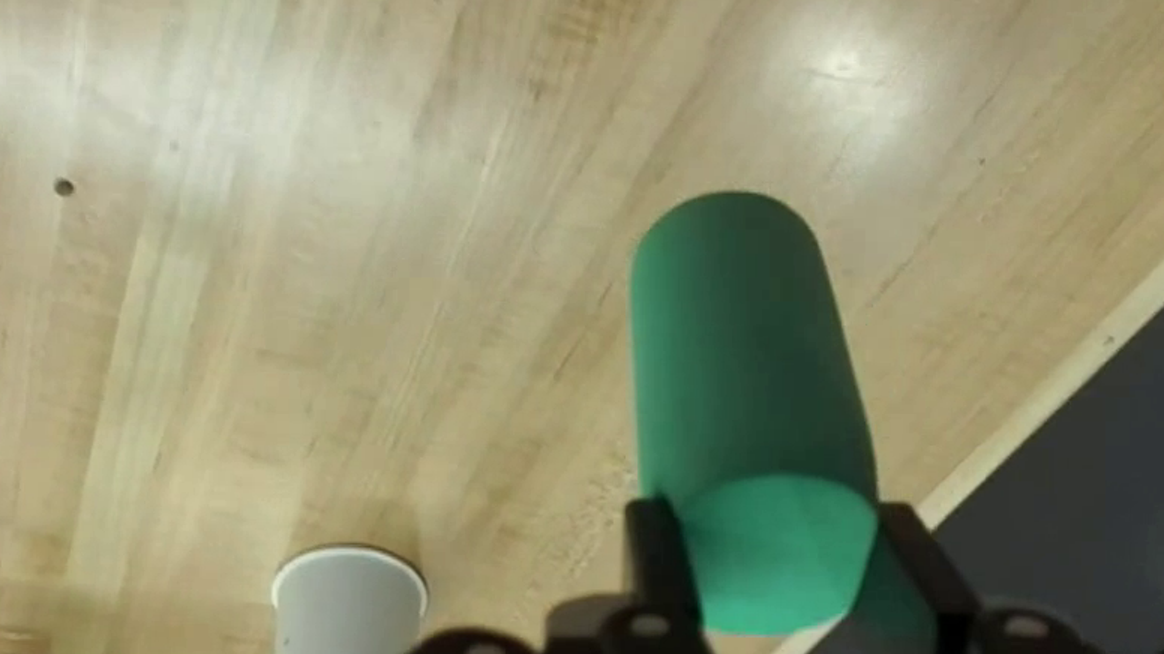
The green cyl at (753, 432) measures 0.035 metres across.
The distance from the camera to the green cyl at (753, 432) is 0.162 metres.
